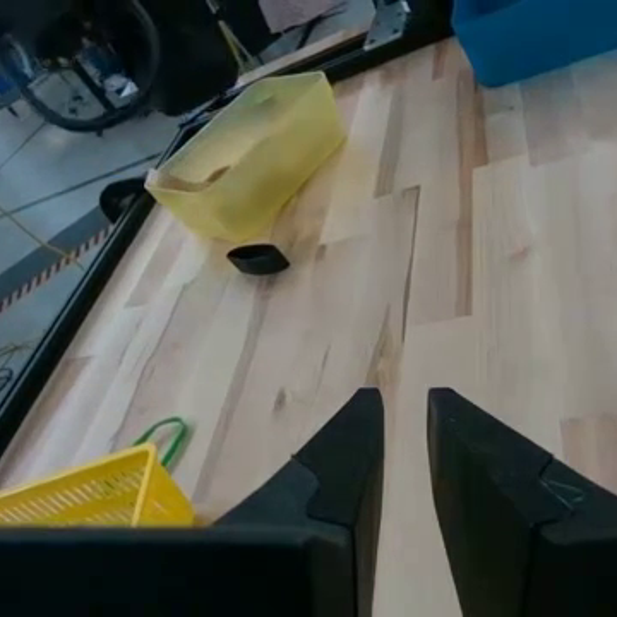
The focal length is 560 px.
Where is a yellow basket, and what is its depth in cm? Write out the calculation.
Pixel: (230, 179)
Endpoints: (183, 221), (331, 93)
Size in pixels = sqrt((331 - 183)^2 + (221 - 93)^2) = 196 px
True size: about 19.1 cm
Distance = focal length * true size / size in pixels = 560 * 19.1 / 196 = 54.6 cm
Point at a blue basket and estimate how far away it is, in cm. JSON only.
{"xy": [523, 36], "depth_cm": 47.3}
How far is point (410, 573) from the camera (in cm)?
25.1
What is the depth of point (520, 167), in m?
0.415
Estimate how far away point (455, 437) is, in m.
0.084
